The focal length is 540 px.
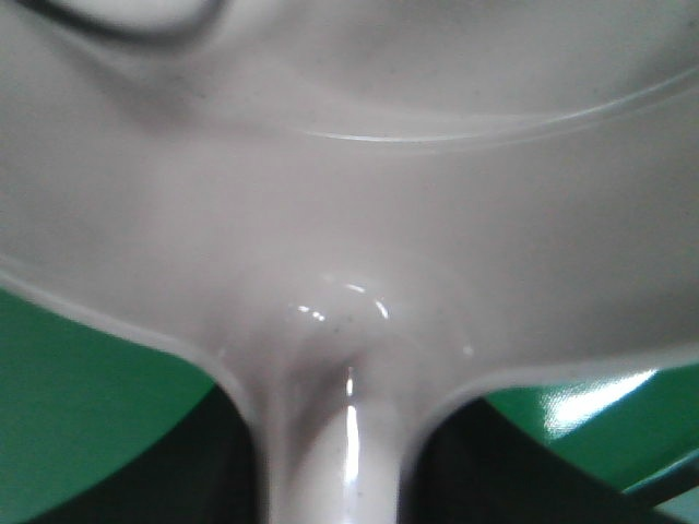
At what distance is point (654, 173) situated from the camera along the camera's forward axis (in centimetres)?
11.0

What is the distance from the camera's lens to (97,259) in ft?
0.374

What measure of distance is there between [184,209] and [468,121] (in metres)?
0.065

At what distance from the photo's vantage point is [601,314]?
0.352ft

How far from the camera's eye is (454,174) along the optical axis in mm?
118

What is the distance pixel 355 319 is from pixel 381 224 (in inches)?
0.88

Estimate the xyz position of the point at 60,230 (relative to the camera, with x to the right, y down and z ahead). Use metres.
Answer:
(-0.056, -0.001, 0.111)

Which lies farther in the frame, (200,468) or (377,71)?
(377,71)

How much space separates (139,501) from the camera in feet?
0.207

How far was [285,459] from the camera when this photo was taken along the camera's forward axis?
0.309 feet

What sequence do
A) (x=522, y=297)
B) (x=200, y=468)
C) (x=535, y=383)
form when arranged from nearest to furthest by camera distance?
(x=200, y=468) < (x=522, y=297) < (x=535, y=383)

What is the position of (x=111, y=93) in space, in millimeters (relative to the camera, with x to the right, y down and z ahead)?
(-48, -31, 118)

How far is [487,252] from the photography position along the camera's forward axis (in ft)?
0.371

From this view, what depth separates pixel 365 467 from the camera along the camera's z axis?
9.1 cm

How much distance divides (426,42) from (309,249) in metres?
0.050

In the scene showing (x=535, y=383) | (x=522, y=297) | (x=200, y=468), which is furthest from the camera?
(x=535, y=383)

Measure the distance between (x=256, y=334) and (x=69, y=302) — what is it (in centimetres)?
5.9

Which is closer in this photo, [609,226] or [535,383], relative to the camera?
[609,226]

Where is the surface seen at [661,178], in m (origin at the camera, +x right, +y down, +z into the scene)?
(0.066, -0.012, 0.109)

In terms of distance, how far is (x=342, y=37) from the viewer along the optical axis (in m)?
0.113

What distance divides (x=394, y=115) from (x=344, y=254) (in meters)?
0.033

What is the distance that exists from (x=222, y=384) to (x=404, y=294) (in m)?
0.041

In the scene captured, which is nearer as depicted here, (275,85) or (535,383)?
(275,85)
